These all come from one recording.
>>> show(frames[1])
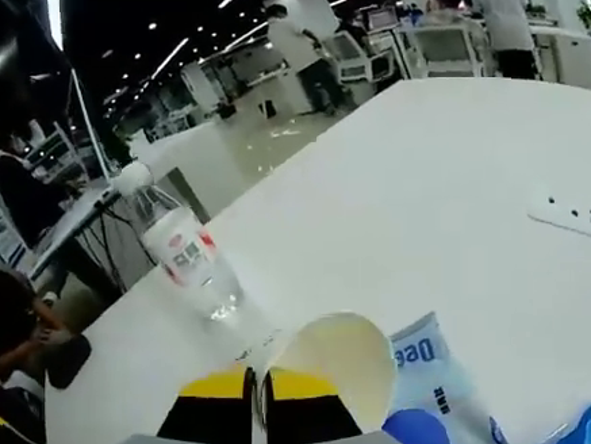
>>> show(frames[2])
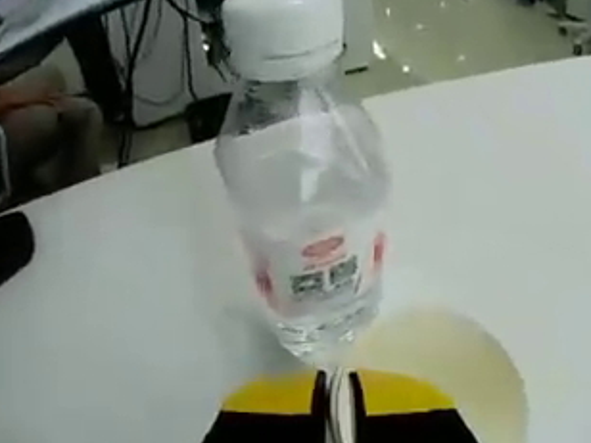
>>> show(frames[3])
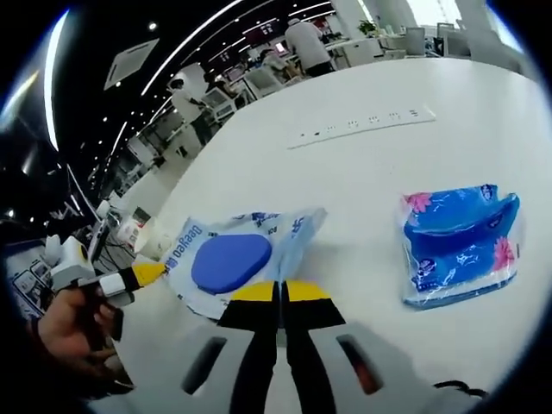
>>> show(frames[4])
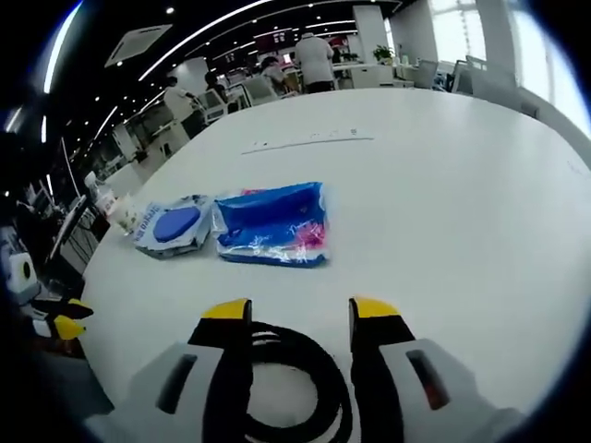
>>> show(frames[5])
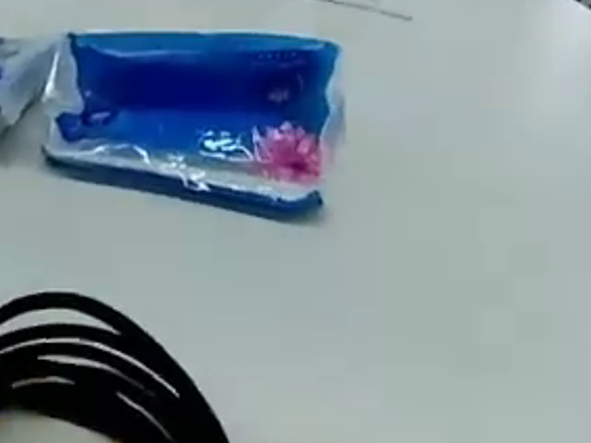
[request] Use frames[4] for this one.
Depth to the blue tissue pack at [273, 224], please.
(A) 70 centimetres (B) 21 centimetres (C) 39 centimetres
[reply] (B)
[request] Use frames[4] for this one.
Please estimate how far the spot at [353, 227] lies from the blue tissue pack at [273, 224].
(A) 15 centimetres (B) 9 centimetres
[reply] (B)
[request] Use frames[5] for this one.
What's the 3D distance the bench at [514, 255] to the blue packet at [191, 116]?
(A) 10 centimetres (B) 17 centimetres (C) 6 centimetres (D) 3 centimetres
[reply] (B)
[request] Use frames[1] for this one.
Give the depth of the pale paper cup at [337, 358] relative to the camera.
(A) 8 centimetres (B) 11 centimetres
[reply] (B)
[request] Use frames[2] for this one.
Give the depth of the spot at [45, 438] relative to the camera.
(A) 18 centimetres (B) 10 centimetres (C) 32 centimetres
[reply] (A)
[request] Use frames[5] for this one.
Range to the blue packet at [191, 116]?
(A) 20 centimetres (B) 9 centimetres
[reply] (A)
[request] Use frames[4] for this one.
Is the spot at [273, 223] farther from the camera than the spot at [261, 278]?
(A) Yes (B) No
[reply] (A)
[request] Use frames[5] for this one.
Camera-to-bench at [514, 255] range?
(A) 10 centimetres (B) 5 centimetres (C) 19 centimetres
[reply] (C)
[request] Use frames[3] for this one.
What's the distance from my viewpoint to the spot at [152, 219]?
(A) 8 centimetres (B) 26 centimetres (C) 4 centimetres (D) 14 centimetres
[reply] (B)
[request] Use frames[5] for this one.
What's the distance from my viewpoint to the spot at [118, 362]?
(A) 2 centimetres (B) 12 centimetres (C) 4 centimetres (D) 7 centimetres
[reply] (B)
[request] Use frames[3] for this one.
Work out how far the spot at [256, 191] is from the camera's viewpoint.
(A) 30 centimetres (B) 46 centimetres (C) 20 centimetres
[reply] (A)
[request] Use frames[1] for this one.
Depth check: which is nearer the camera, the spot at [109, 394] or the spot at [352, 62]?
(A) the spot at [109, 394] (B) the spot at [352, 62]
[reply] (A)
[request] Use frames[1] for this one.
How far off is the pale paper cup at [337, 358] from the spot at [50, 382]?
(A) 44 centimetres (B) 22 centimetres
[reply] (A)
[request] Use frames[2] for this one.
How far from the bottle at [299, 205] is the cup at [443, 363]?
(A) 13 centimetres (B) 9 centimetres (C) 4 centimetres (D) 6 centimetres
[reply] (D)
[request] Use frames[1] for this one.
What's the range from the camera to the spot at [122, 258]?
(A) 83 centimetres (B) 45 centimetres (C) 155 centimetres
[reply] (C)
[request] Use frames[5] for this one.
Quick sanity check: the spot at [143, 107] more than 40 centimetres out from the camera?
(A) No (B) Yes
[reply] (A)
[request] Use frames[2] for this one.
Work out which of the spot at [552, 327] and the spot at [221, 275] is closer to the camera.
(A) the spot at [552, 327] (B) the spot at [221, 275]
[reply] (A)
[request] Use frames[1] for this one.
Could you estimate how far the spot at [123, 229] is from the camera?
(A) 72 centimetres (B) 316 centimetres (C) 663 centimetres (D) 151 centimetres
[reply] (D)
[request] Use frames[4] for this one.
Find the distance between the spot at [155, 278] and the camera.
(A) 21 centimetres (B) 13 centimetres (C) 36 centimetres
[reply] (A)
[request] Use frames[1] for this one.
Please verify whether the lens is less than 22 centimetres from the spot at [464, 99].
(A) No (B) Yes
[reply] (A)
